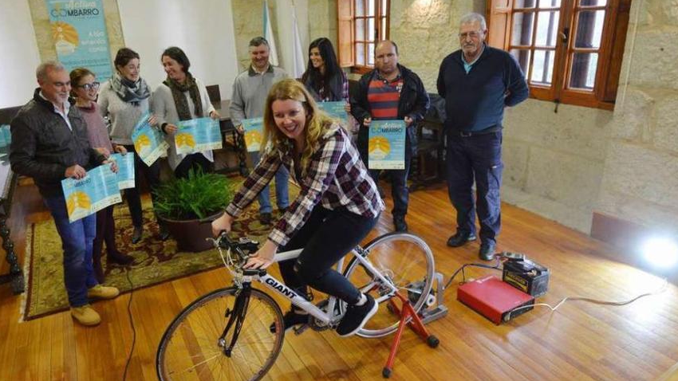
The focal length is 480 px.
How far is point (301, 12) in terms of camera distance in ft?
20.9

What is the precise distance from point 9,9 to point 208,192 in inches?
139

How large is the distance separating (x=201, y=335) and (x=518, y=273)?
5.89 feet

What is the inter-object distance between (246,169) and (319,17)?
247 cm

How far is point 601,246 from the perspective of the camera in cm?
335

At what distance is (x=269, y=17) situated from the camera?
6.27 m

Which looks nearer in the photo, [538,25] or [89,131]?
[89,131]

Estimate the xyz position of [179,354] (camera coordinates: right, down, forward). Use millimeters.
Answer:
(-797, 821, 2388)

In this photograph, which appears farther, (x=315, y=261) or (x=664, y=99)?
(x=664, y=99)

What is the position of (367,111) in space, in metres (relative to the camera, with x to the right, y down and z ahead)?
(0.20, -0.57, 3.41)

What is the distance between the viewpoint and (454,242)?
11.3 feet

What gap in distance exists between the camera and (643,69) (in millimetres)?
2972

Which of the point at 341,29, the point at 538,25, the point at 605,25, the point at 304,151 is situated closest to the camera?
the point at 304,151

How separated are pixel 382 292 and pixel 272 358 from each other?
24.1 inches

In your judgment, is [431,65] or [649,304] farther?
[431,65]

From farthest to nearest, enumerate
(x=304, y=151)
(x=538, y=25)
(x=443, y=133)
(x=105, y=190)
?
(x=443, y=133) > (x=538, y=25) > (x=105, y=190) > (x=304, y=151)

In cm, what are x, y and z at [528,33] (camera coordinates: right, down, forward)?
(161, -133, 403)

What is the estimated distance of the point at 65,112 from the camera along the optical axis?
2392 mm

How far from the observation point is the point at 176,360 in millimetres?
2351

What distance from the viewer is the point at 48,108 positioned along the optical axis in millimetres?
2301

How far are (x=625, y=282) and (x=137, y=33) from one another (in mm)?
5487

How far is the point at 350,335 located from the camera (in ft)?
7.33

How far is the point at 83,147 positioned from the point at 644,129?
11.0 ft
